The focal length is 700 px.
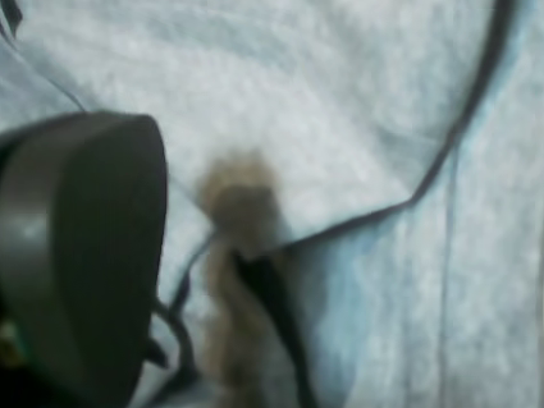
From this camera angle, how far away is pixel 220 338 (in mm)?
123

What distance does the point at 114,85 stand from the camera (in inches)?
5.73

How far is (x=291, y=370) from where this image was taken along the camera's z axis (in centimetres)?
11.8

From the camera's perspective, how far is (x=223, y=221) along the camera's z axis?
0.409 ft

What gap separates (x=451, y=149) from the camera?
0.102 m

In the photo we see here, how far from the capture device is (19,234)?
0.074 metres

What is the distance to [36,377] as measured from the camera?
80 mm

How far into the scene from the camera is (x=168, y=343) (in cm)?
13.0

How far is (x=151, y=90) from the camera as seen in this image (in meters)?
0.140
